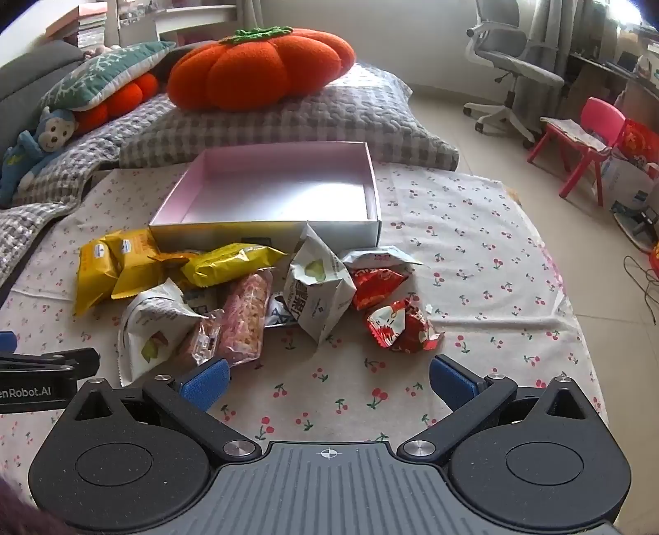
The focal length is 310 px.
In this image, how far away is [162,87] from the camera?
714mm

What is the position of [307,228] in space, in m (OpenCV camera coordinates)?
(-0.018, -0.045, 0.243)

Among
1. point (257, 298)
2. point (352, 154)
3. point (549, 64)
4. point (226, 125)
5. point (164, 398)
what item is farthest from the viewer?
point (549, 64)

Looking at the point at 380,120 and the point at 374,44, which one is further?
the point at 374,44

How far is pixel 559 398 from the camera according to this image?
0.070 metres

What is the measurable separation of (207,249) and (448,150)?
0.406 metres

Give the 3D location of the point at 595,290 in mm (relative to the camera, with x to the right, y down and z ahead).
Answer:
(840, 18, 705)

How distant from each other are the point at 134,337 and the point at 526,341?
0.345 meters

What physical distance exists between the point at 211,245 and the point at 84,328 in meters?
0.182

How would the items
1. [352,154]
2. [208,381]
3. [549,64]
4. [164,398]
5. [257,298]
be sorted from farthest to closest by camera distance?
[549,64]
[352,154]
[257,298]
[208,381]
[164,398]

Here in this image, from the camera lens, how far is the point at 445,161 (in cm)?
46.1

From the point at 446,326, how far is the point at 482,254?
0.401ft

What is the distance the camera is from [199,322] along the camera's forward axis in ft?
0.723

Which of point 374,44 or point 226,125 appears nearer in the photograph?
point 226,125

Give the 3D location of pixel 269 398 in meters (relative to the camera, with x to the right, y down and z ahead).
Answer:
(-0.047, 0.088, 0.222)

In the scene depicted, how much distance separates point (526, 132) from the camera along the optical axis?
1.355 metres

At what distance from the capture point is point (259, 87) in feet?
1.337

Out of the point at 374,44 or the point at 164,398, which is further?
the point at 374,44

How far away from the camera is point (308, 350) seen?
25.1cm

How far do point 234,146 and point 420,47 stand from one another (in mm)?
2030

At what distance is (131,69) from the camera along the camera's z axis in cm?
53.0

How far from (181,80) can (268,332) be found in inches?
19.04

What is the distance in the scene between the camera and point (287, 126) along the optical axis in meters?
0.458
